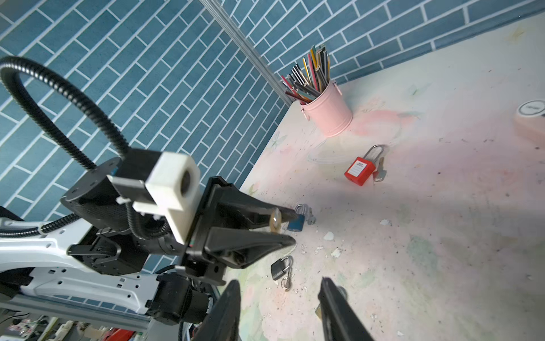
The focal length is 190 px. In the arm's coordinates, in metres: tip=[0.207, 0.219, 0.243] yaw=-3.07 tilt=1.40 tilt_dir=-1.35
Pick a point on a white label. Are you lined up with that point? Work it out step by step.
White label: pixel (358, 166)
Where the gripper would land if lowered straight down: below the picture
Error right in the picture ≈ 0.041 m
Error up in the picture ≈ 0.267 m
Picture right, in the arm's axes = (cos(yaw), sin(yaw)) = (cos(-3.07), sin(-3.07)) = (-0.997, -0.072)
Picture up, in the arm's axes = (-sin(yaw), cos(yaw)) = (0.072, -0.997)
Move = error right · picture right + error up · picture up = 0.041 · (-0.997, -0.072) + 0.267 · (0.072, -0.997) = (-0.022, -0.269) m
New position = tip + move = (0.207, 0.219) + (-0.022, -0.269) = (0.185, -0.050) m
Length of the move = √((-0.022)² + (-0.269)²) = 0.270 m
Lined up (within 0.02 m)? 0.270 ≥ 0.02, so no
